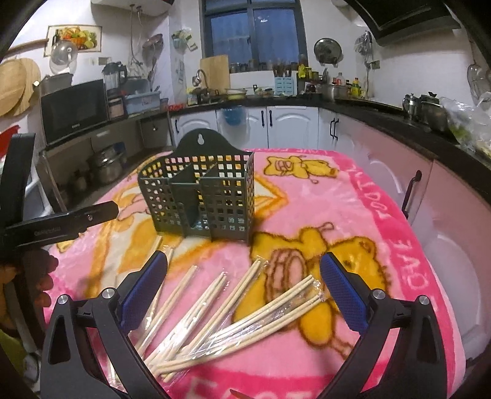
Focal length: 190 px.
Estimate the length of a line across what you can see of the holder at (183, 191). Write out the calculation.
Actual size ≈ 17.5 cm
Edge pixels: (192, 235), (201, 128)
Size in pixels = sqrt((201 - 192)^2 + (235 - 128)^2) = 107 px
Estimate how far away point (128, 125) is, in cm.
139.2
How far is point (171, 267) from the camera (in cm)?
24.8
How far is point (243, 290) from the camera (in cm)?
21.1
